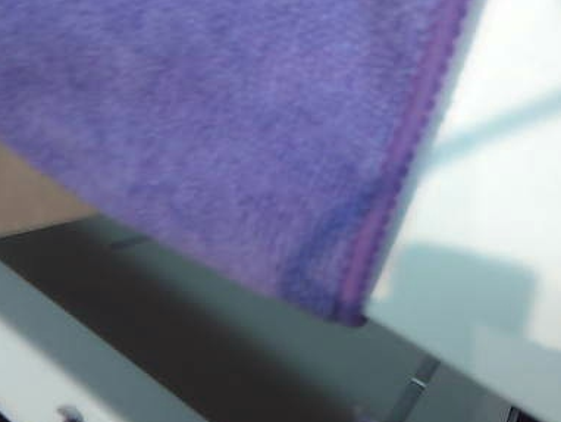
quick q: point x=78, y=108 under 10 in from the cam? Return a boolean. True
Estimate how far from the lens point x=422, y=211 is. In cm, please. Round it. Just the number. 12
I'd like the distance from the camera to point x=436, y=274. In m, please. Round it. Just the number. 0.13
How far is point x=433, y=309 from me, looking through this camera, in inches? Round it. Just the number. 5
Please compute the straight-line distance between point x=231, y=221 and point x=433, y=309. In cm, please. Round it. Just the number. 5
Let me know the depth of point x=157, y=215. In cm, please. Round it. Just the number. 16
